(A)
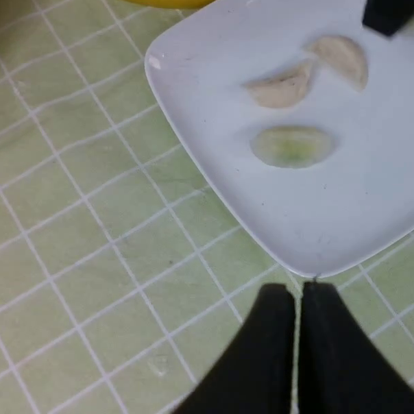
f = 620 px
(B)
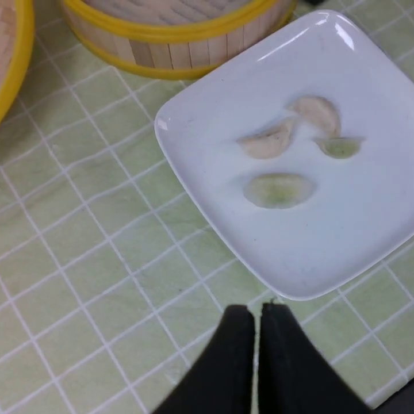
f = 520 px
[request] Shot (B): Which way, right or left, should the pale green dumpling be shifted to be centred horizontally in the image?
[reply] Left
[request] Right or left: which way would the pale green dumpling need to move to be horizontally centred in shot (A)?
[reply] Left
